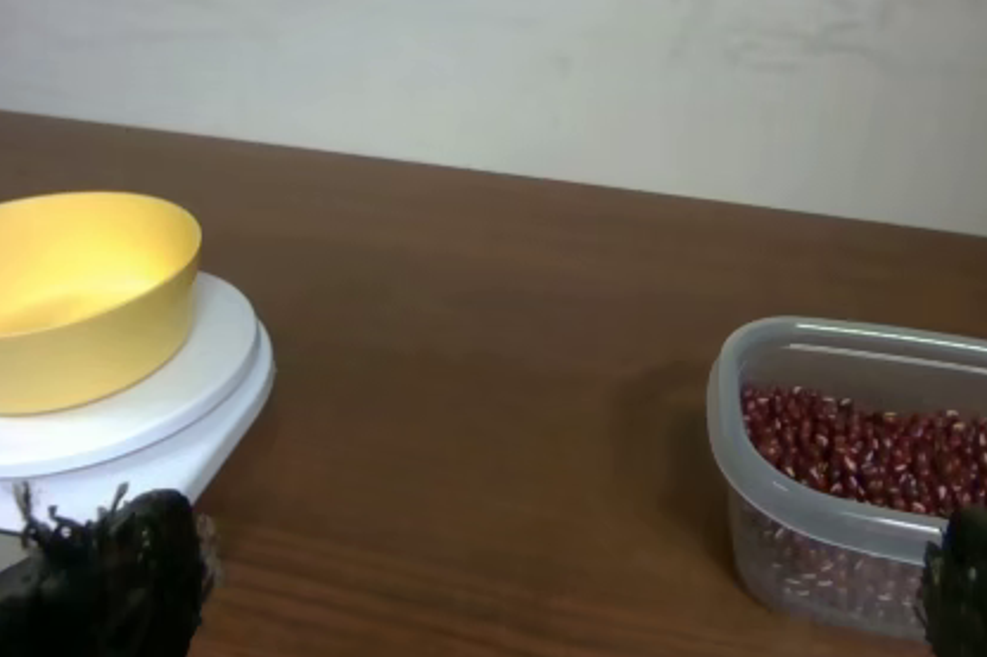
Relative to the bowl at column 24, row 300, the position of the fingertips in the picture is lower.
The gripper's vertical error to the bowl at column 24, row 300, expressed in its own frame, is 3.7 inches down.
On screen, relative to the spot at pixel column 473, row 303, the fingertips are lower.
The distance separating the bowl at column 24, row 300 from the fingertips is 14.3 inches.
